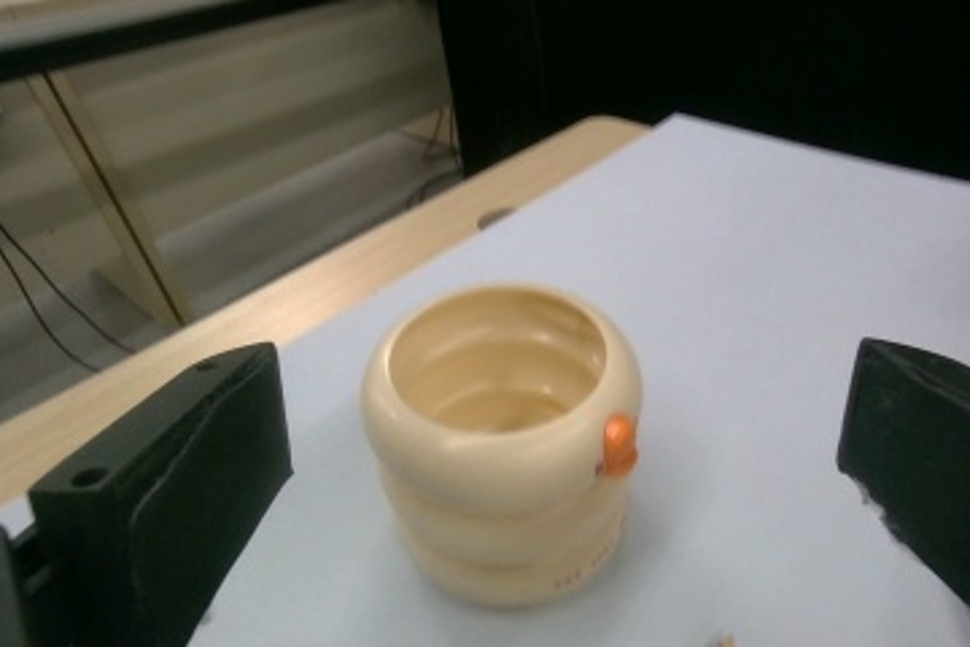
Seen from the camera, the cup lies at a depth of 26.7 centimeters.
A gripper closing on the cup needs an opening of about 8.6 centimeters.
In real life, the cup is about 12.5 centimeters long.
